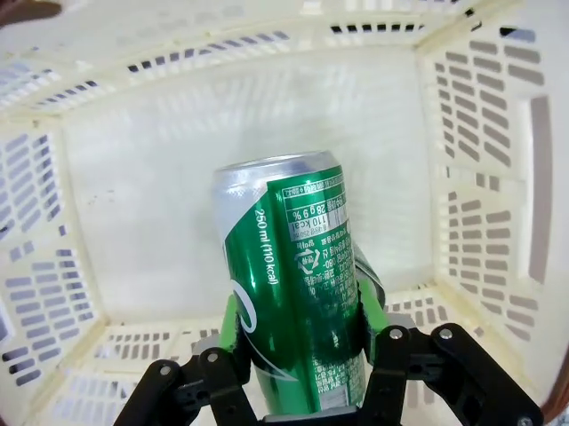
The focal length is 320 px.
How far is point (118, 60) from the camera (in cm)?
17.2
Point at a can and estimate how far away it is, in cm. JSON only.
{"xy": [281, 212], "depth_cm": 10.4}
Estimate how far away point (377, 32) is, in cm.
20.9
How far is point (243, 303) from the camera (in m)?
0.12
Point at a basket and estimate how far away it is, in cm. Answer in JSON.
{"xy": [436, 98], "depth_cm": 24.5}
